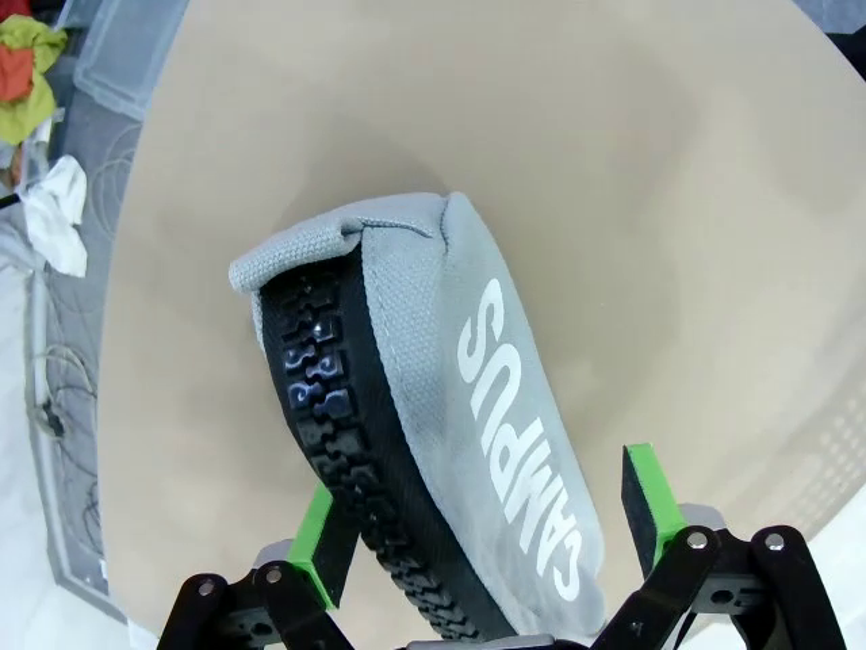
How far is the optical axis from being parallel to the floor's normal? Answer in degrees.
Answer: 26
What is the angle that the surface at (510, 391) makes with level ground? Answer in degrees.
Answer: 63
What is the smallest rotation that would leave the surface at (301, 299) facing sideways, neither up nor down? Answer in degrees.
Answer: 43
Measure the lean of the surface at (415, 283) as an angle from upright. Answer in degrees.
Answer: 36
